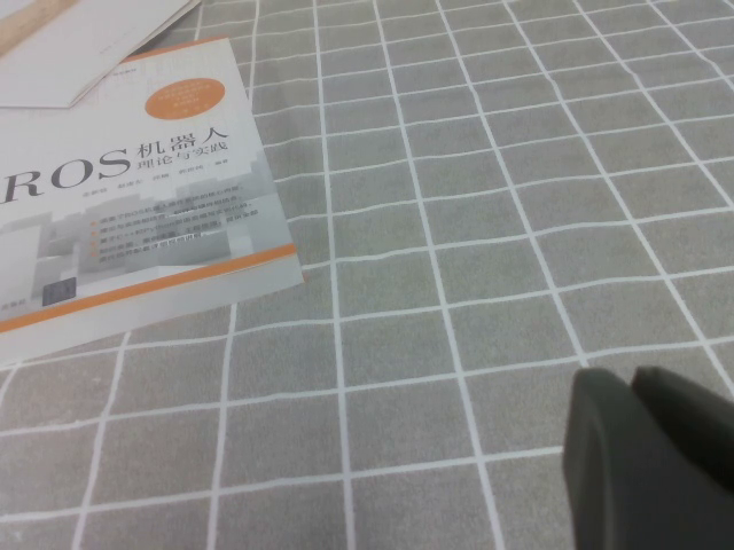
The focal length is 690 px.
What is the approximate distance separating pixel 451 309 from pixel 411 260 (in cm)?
3.6

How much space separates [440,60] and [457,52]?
13 mm

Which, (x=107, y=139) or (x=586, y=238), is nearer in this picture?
(x=586, y=238)

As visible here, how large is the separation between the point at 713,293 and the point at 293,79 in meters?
0.287

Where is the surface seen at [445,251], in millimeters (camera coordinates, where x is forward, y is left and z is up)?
(312, -40, 14)

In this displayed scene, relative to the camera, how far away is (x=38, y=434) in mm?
270

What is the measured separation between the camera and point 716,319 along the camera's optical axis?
0.857 feet

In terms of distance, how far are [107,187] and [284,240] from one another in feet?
0.370

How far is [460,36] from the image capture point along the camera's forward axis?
462 millimetres

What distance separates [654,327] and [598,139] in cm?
13.1

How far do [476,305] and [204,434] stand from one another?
119 millimetres

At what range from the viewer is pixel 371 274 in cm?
30.9

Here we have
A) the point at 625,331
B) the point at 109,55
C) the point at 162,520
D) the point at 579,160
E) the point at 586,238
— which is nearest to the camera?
the point at 162,520

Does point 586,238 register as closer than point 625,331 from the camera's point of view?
No

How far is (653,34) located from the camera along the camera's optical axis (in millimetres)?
426

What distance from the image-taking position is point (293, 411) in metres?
0.260

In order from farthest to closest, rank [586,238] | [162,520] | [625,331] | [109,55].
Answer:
1. [109,55]
2. [586,238]
3. [625,331]
4. [162,520]

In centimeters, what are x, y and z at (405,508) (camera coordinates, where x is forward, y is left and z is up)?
(22.5, -1.5, -7.3)

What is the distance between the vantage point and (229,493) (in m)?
0.238

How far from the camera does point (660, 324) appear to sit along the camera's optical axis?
26.3cm

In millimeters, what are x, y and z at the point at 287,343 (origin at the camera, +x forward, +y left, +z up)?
(285, 29, -25)

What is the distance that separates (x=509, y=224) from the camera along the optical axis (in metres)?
0.319

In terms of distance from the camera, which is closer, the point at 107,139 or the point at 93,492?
the point at 93,492
